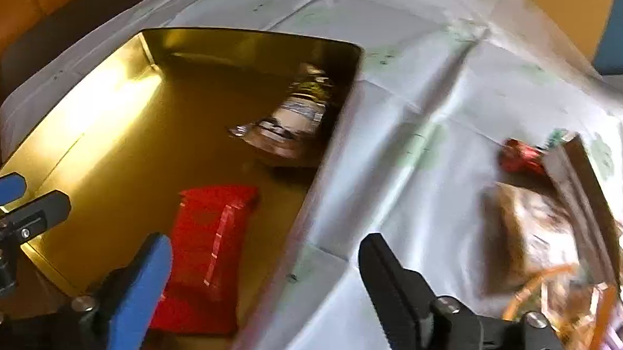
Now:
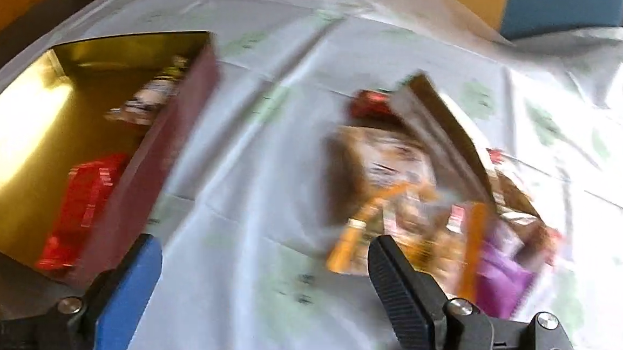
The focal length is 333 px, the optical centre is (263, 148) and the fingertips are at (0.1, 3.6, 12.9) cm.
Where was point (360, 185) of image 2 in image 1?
[520, 258]
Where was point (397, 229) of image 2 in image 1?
[547, 310]
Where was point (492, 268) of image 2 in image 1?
[606, 348]
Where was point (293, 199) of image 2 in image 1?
[452, 266]
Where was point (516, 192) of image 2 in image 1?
out of view
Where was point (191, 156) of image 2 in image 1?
[334, 198]
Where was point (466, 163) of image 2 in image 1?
[602, 240]
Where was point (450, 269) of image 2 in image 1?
out of view
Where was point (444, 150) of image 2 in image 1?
[587, 223]
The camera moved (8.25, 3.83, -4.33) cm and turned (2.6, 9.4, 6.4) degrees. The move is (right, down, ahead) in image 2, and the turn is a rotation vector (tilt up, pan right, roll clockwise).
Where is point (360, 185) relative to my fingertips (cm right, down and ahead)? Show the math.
Match in image 1: (520, 258)
Lens distortion: too large to triangulate
Estimated depth ≈ 23.4 cm
Right of the camera ≈ 7.0 cm
Down from the camera ≈ 2.7 cm
From the fingertips = (right, down, depth) - fingertips = (7.0, 2.7, 23.4) - (0.1, 3.6, 12.9) = (6.9, -0.9, 10.5) cm
Between the fingers? no
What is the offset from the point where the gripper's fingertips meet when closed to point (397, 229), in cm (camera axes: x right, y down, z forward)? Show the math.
Match in image 1: (547, 310)
Lens distortion: too large to triangulate
Estimated depth ≈ 20.3 cm
Right of the camera ≈ 8.8 cm
Down from the camera ≈ 5.4 cm
From the fingertips = (right, down, depth) - fingertips = (8.8, 5.4, 20.3) - (0.1, 3.6, 12.9) = (8.7, 1.8, 7.4) cm
Between the fingers? no
